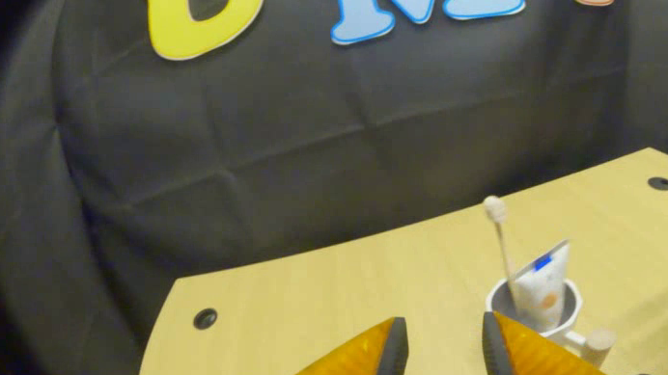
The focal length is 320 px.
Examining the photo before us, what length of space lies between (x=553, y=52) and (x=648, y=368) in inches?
26.93

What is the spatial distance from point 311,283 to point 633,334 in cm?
41.6

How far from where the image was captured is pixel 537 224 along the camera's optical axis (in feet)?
1.243

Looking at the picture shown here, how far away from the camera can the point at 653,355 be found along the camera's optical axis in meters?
0.121

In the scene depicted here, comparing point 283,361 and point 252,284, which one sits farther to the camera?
point 252,284

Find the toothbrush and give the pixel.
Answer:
(501, 240)

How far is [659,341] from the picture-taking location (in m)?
0.127

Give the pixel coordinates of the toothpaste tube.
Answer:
(542,283)

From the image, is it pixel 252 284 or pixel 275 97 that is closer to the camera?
pixel 252 284

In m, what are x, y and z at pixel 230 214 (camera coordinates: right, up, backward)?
(-0.245, -0.069, -0.690)

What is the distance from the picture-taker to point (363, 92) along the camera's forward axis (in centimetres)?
57.0

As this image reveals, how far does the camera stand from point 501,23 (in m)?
0.480

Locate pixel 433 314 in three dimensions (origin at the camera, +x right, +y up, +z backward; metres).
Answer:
(0.101, -0.163, -0.305)

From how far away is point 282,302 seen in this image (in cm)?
41.8

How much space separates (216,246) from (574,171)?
0.905 metres

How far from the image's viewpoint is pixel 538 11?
0.452 m

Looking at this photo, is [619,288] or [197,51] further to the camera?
[197,51]

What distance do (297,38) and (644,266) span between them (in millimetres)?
728

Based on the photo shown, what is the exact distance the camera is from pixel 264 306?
422mm

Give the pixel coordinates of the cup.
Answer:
(564, 317)
